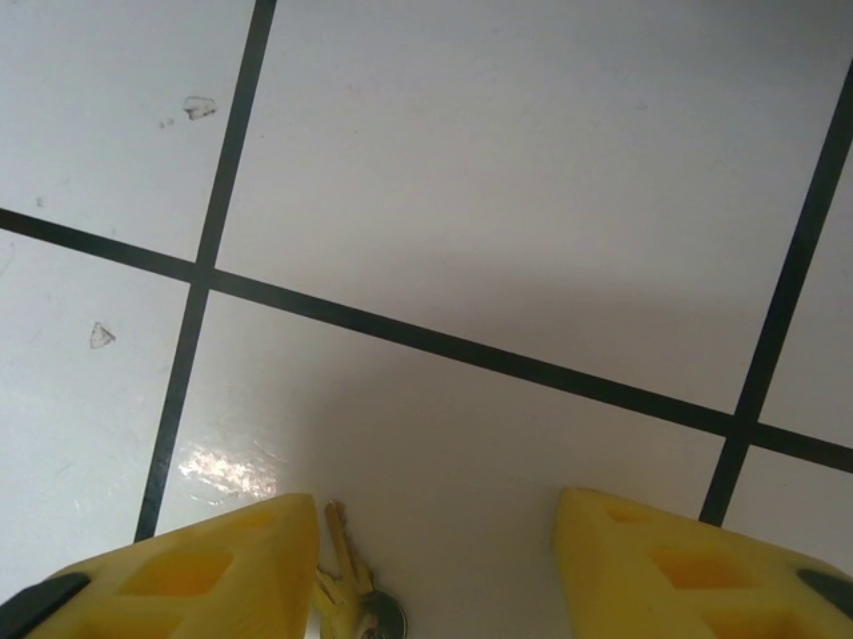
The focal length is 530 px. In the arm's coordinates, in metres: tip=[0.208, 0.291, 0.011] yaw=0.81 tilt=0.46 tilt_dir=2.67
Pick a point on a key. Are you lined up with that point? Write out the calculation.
Key: pixel (345, 574)
Spot straight below the gripper: (439, 513)
Offset right in the picture ~ -0.018 m
Offset up in the picture ~ -0.013 m
Picture right, in the arm's axes = (cos(yaw), sin(yaw)) = (cos(0.81), sin(0.81)) = (0.689, 0.724)
Picture up, in the arm's axes = (-sin(yaw), cos(yaw)) = (-0.724, 0.689)
Move = offset right * picture right + offset up * picture up = -0.018 * (0.689, 0.724) + (-0.013) * (-0.724, 0.689) = (-0.003, -0.022) m
Target = tip + move = (0.208, 0.291) + (-0.003, -0.022) = (0.205, 0.269) m
Distance to move = sqrt((-0.003)**2 + (-0.022)**2) = 0.022 m
Lined up (within 0.02 m)? 0.022 >= 0.02, so no
